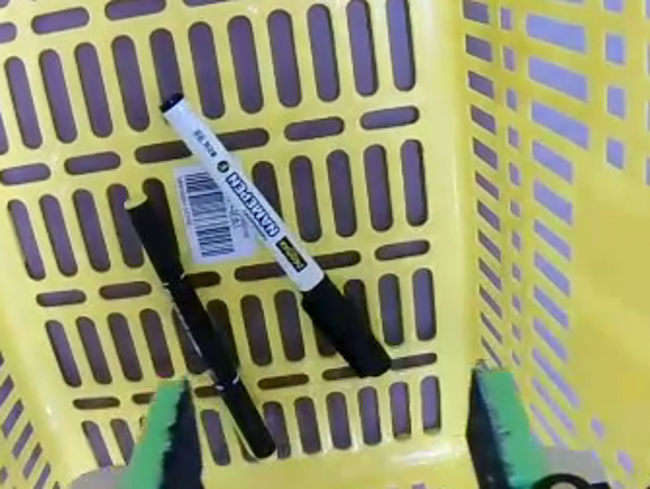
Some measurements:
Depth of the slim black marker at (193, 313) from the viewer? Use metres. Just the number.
0.266
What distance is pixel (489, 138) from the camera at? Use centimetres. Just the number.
22.8
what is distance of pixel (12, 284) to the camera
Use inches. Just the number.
10.4
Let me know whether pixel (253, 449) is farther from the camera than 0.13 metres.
yes
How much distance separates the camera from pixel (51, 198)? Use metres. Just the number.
0.253
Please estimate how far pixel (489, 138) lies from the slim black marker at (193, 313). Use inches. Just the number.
5.0
